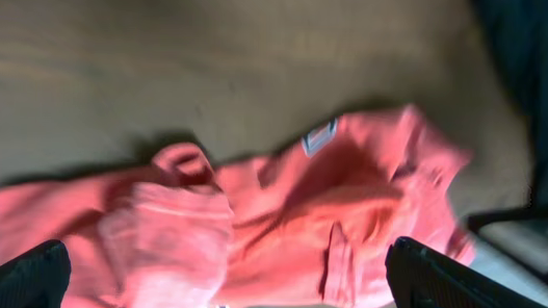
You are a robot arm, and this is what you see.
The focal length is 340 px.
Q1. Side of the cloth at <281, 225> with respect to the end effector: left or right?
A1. right

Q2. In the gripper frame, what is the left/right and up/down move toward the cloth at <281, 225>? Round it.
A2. right by 4cm; down by 12cm

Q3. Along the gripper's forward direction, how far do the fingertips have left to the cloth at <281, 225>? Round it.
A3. ~15cm

